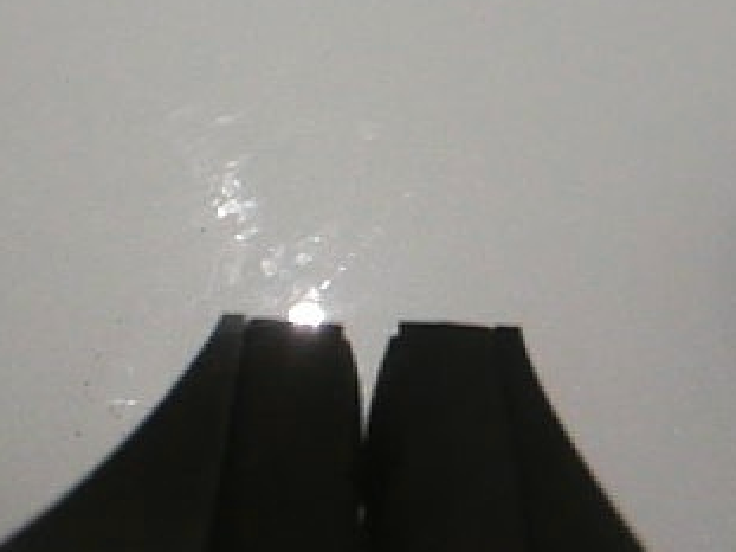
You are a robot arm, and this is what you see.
The distance from the camera to the point at (20,53) is 574mm.
The distance from the camera to the point at (562,190) is 499mm.
The distance from the camera to the point at (576,543) is 86mm.
The distance from the camera to the point at (62,245) is 512mm.
The distance from the camera to the point at (301,318) is 482mm.
